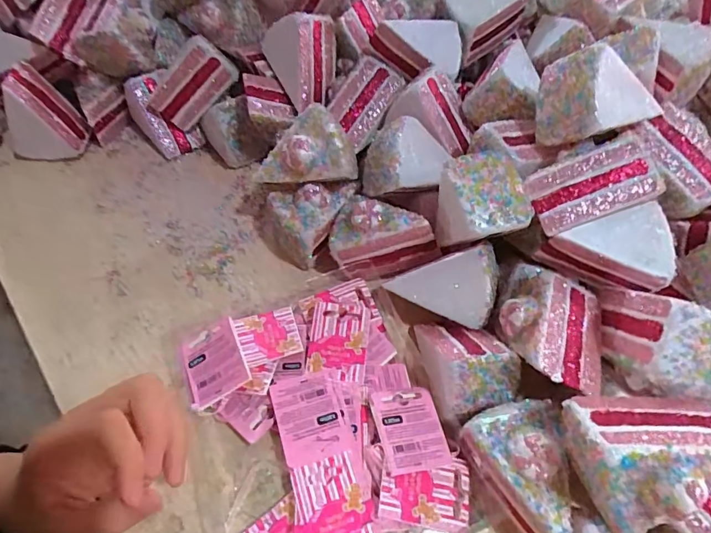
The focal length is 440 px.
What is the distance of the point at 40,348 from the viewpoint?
0.350m

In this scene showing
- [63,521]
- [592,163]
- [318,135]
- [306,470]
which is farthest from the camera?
[318,135]

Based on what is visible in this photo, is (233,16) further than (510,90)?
Yes

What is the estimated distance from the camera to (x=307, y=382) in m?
0.323

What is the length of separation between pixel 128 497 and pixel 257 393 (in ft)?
0.352

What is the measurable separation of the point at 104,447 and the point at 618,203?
0.357 metres

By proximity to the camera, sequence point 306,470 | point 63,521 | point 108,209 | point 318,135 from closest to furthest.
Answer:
point 63,521
point 306,470
point 318,135
point 108,209

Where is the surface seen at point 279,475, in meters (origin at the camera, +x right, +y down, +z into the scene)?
(-0.052, 0.144, 0.303)

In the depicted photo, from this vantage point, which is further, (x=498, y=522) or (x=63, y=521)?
(x=498, y=522)

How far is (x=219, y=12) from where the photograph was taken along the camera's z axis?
1.469 feet

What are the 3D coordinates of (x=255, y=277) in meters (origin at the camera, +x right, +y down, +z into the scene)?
(-0.092, 0.010, 0.404)

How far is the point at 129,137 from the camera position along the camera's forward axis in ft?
1.647

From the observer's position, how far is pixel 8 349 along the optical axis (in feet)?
3.616

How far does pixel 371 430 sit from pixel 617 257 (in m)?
0.214

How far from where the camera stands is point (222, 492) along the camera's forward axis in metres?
0.296

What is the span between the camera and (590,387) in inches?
10.75

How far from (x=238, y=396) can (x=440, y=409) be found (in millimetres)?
149

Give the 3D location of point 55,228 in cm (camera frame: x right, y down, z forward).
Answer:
(-29.1, -3.7, 42.5)

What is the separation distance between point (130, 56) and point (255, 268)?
0.260 meters

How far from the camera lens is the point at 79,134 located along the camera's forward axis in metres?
0.479

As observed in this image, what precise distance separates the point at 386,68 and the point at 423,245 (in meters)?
0.183

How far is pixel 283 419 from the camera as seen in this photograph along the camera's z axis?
0.308 meters

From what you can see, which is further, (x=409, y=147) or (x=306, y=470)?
(x=409, y=147)
